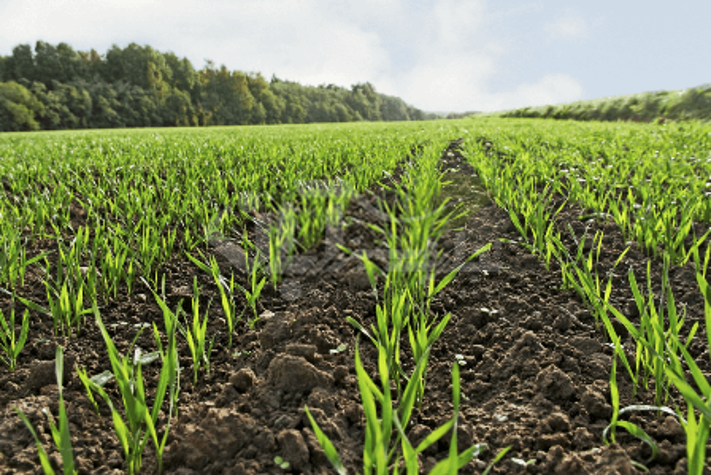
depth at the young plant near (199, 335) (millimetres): 452
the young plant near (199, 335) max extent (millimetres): 100
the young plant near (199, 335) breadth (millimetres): 26
